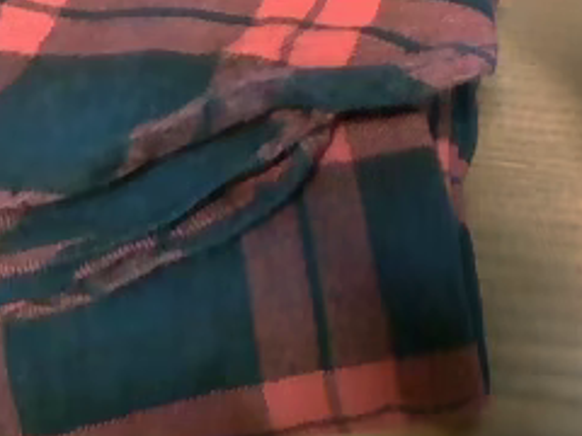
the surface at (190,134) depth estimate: 18.7 centimeters.
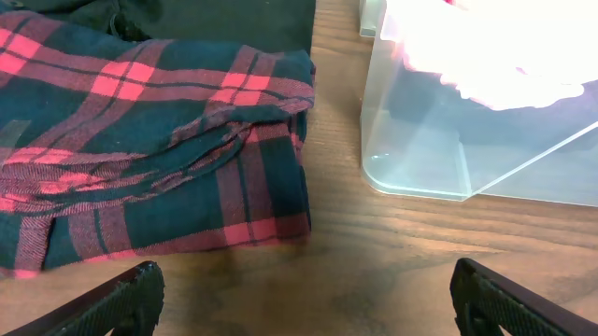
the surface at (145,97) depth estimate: 19.1 centimeters.
